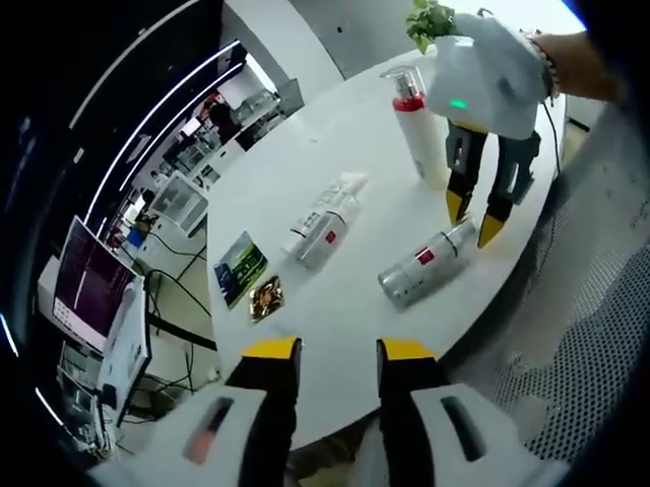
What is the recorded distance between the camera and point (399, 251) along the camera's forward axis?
0.249 metres

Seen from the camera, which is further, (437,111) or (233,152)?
(233,152)

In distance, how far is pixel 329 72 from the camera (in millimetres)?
2330

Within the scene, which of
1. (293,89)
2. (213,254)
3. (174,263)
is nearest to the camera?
(213,254)

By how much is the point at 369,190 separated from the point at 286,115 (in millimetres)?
2176

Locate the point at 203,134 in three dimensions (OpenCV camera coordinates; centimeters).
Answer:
(-191.5, -167.2, 255.8)

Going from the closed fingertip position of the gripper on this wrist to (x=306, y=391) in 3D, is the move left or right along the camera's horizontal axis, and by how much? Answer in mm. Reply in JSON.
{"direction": "left", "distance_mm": 23}

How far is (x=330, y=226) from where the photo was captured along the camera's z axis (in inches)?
11.74

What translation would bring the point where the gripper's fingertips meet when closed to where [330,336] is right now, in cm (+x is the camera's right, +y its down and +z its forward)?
(0.5, 5.6, 10.7)

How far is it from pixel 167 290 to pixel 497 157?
145.85 inches

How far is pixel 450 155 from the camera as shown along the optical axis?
0.165 meters

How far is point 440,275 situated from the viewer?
8.10 inches

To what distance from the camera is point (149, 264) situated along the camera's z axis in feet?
6.756

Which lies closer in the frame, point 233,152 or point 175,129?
point 233,152

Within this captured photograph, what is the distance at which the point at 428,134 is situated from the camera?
0.207 m

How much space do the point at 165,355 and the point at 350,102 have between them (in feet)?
7.326

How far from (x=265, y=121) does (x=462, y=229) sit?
11.393 feet

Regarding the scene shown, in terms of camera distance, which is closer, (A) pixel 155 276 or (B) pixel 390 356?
(B) pixel 390 356

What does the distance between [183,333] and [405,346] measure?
2.456ft

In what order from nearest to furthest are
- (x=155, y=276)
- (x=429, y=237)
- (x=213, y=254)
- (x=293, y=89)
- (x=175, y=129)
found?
(x=429, y=237) < (x=213, y=254) < (x=293, y=89) < (x=155, y=276) < (x=175, y=129)

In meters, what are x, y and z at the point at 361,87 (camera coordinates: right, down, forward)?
(0.144, -0.697, 0.766)

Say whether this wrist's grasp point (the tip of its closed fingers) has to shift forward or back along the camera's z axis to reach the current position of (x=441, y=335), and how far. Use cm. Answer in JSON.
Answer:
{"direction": "forward", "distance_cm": 4.7}

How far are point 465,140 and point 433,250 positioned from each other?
110 millimetres

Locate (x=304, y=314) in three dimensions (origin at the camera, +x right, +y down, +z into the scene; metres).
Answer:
(-0.032, 0.091, 0.267)

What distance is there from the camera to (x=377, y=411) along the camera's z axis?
0.522 ft

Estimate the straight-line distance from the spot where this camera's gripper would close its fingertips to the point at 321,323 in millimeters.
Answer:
131

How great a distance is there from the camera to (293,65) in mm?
2080
